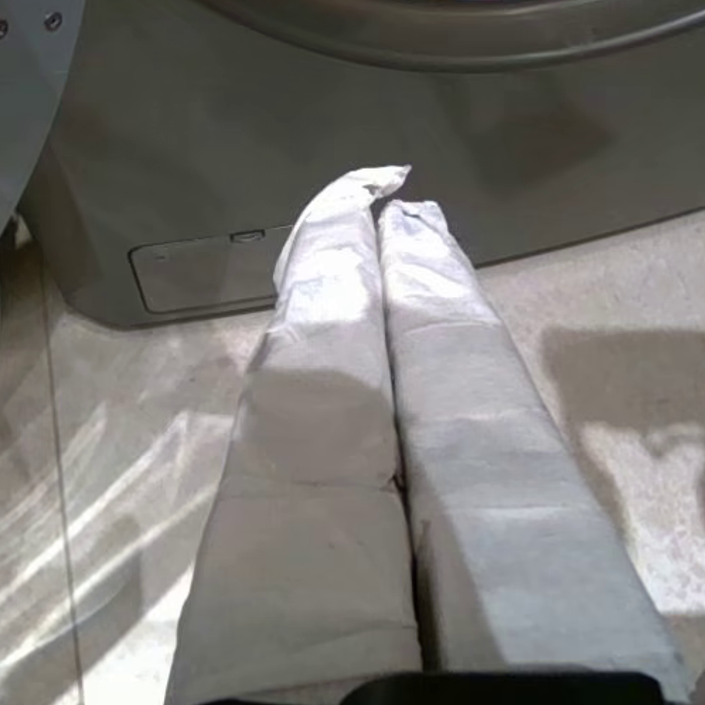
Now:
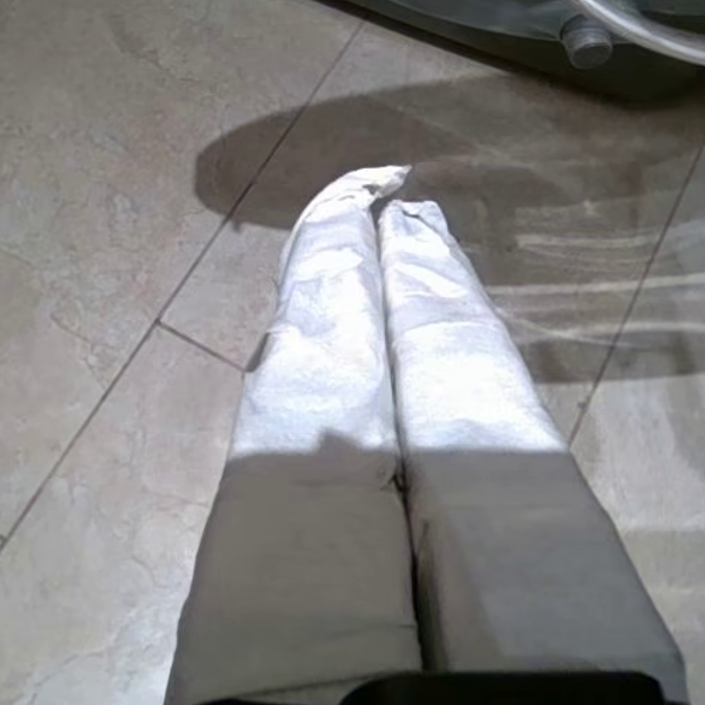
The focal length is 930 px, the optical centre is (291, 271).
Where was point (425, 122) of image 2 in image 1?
hidden
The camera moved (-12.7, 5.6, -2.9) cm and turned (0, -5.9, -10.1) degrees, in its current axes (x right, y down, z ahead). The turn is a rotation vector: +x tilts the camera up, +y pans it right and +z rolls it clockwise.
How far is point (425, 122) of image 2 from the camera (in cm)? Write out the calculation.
In image 1: hidden, so can't triangulate
Depth by eye ≈ 83.7 cm
